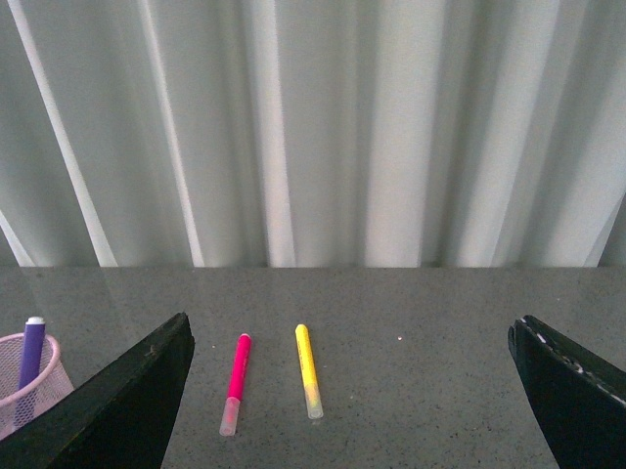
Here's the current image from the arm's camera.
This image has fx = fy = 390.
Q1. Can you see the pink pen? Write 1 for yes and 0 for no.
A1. 1

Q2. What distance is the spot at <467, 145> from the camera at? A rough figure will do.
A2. 0.58 m

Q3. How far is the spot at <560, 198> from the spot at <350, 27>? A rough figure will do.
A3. 0.42 m

